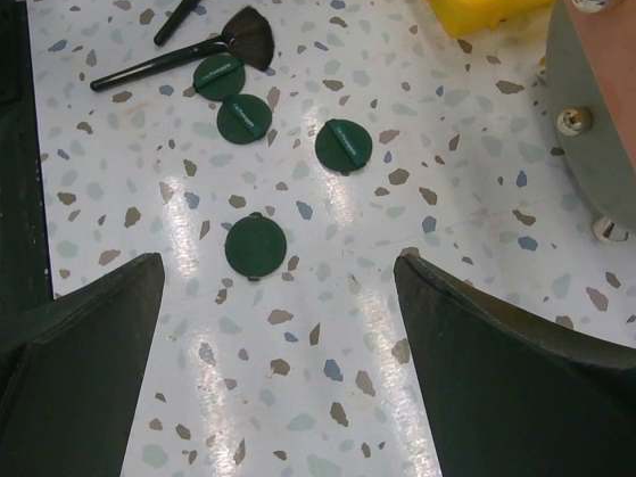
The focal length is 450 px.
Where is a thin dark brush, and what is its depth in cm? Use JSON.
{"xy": [247, 32], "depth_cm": 44.4}
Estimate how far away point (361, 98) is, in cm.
42.5
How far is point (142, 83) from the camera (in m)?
0.451
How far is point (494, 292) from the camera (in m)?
0.362
